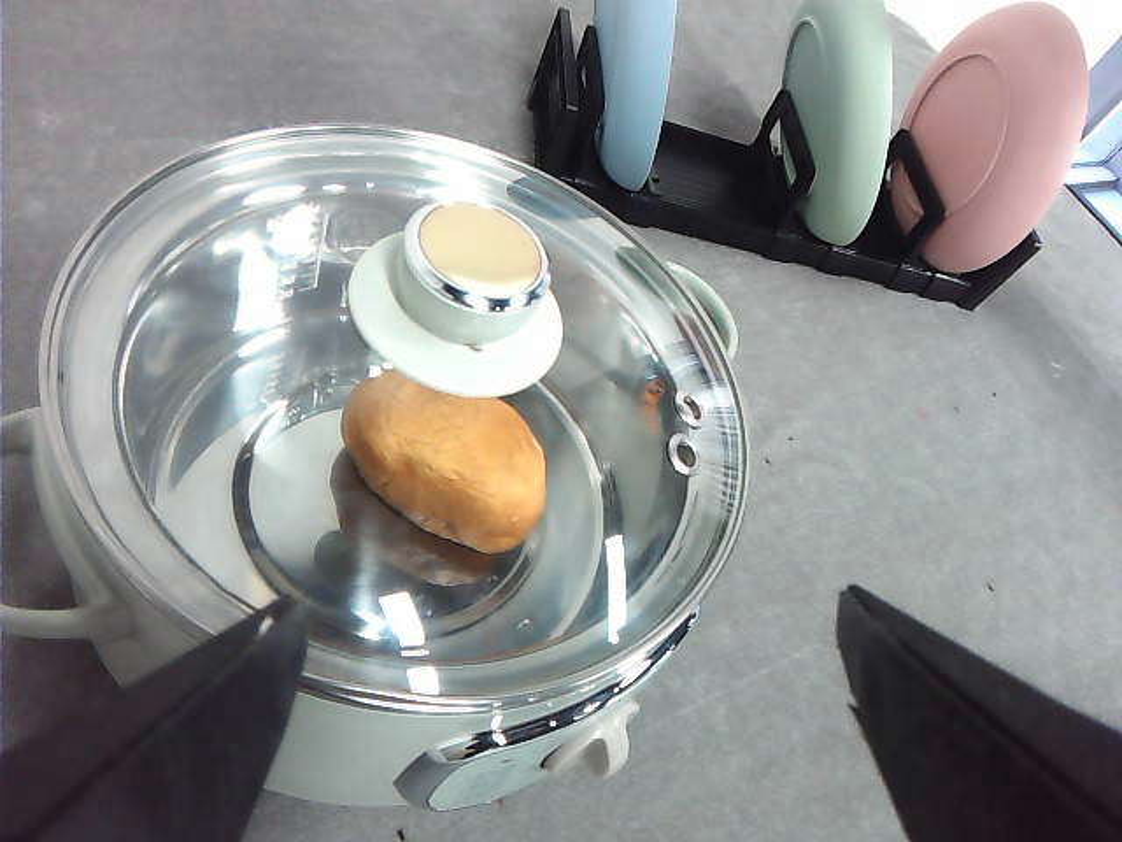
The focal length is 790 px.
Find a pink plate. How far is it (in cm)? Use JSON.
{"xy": [998, 130], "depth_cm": 57.8}
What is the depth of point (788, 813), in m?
0.385
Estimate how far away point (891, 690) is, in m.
0.108
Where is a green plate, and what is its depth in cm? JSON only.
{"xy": [838, 106], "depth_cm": 54.3}
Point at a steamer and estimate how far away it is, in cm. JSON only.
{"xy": [526, 774], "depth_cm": 29.1}
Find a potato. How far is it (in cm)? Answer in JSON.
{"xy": [447, 460], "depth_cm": 31.3}
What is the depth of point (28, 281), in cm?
40.3
